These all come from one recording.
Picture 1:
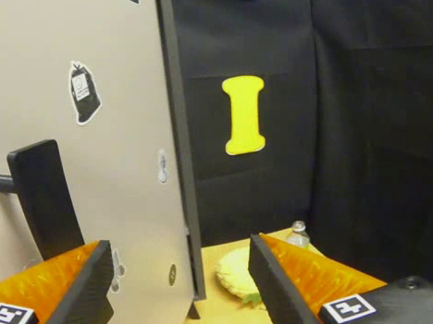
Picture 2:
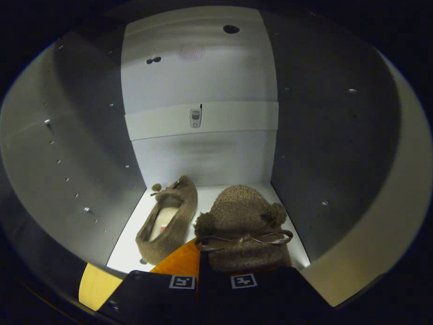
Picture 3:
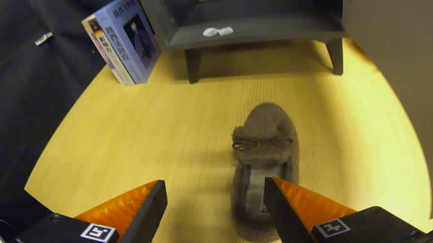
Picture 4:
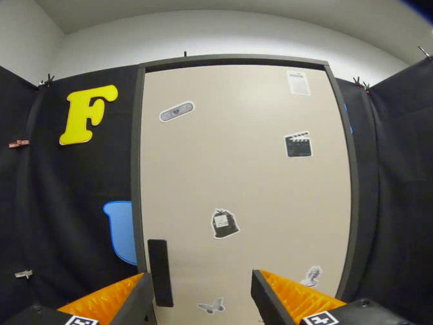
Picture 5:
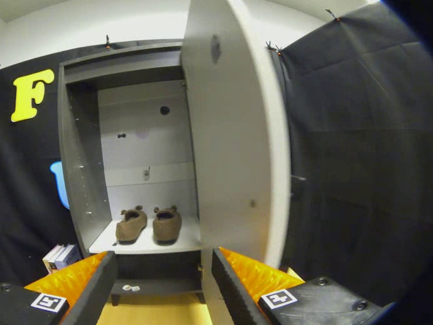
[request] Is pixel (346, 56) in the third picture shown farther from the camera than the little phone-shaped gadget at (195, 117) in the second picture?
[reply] Yes
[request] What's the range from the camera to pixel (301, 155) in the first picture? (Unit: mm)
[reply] 1175 mm
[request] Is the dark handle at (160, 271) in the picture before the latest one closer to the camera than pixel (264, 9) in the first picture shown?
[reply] Yes
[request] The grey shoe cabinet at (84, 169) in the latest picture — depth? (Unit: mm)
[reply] 529 mm
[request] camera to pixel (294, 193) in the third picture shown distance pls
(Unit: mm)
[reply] 121 mm
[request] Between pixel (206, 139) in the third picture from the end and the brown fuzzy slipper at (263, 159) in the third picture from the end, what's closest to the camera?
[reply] The brown fuzzy slipper at (263, 159) in the third picture from the end
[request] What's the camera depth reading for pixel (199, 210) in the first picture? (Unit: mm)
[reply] 1136 mm
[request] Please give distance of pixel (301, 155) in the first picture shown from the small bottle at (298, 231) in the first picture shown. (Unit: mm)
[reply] 516 mm
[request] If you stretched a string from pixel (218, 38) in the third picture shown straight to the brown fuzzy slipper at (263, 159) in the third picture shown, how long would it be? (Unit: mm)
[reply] 268 mm
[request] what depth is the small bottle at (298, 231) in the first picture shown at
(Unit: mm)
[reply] 730 mm
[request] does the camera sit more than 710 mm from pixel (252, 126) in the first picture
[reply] Yes
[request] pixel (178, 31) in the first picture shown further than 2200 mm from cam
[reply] No
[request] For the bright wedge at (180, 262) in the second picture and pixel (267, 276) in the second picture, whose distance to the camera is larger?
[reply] The bright wedge at (180, 262) in the second picture
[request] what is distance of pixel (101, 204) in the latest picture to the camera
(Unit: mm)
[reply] 626 mm
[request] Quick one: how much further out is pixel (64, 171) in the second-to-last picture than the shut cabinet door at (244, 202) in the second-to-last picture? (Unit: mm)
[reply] 443 mm
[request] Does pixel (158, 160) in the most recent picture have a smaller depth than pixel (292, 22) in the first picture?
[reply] Yes
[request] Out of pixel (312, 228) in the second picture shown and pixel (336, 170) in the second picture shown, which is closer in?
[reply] Pixel (336, 170) in the second picture shown
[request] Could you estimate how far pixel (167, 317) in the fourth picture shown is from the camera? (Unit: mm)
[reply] 288 mm
